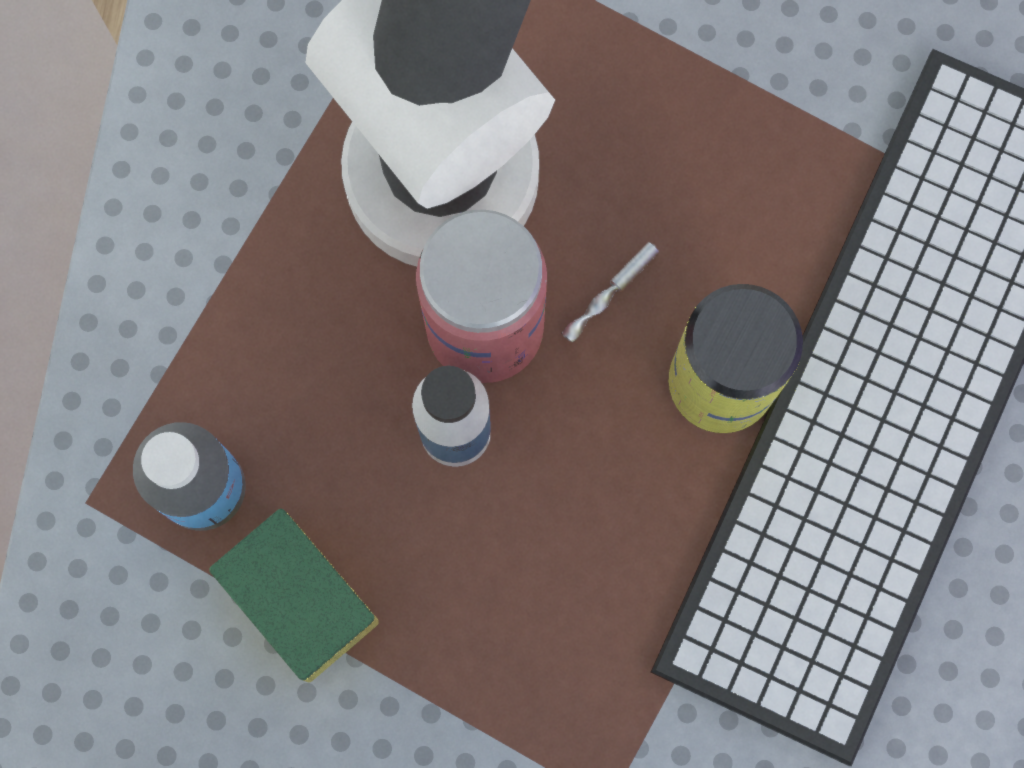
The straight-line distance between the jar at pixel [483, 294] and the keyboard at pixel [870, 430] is 27.3 cm.
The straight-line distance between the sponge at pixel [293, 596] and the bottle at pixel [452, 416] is 16.0 cm.
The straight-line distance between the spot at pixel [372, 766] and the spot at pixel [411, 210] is 33.7 cm.
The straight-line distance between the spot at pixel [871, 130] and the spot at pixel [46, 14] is 87.2 cm.
